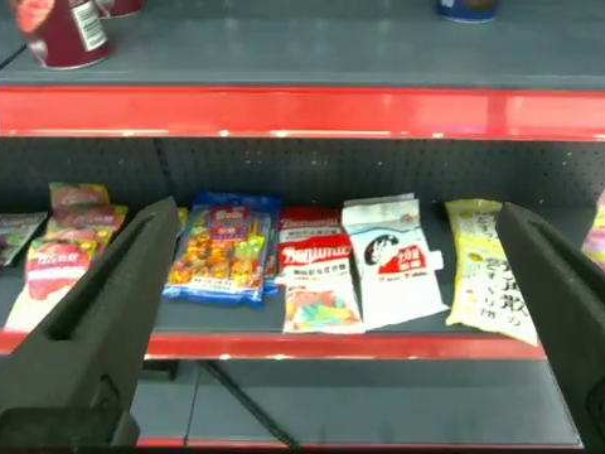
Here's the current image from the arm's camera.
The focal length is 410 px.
Checking: how far is the shelf near (284, 112) from my camera right now?

34.5 cm

How do point (526, 260) and point (410, 372) compare, which is closer to the camera?

Point (526, 260)

How far back is point (482, 419) relative to point (218, 66), as seen by the camera?

56.7 cm

So how far away from us is point (362, 314) in this picture?

65.4 cm

Determine the distance from point (526, 260) to the shelf near (284, 112).

26.7 cm

